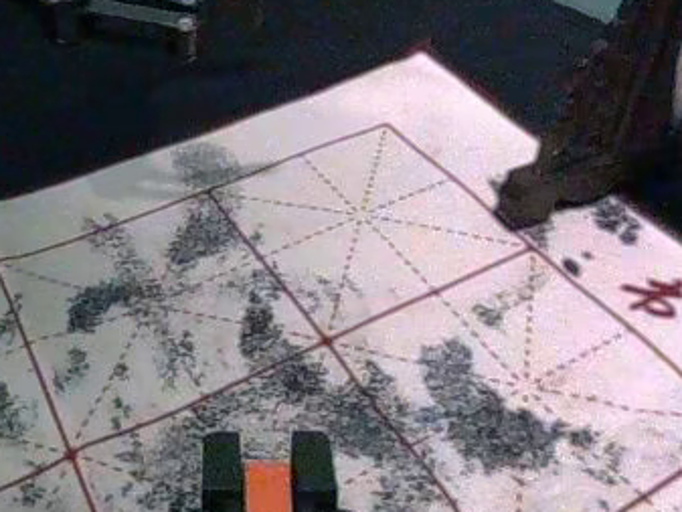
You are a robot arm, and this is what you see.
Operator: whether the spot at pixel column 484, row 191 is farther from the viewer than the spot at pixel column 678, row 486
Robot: Yes.
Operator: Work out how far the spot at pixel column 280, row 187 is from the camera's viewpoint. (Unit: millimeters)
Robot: Roughly 356 mm.
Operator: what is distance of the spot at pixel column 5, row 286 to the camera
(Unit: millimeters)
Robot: Roughly 306 mm.
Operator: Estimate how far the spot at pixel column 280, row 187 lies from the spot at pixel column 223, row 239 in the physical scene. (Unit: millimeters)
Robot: Roughly 41 mm.
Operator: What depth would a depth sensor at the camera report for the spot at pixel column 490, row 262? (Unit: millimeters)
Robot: Roughly 327 mm.
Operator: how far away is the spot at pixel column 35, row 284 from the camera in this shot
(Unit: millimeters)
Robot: Roughly 308 mm.
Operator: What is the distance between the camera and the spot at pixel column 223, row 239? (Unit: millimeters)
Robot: Roughly 331 mm.
